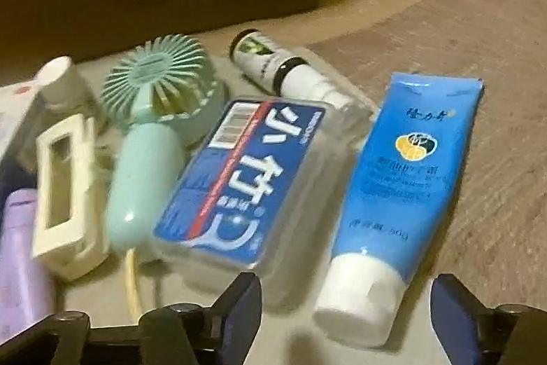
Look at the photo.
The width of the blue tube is 3.8 centimeters.
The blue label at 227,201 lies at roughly 19.4 centimeters from the camera.
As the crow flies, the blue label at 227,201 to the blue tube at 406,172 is 7.2 centimeters.
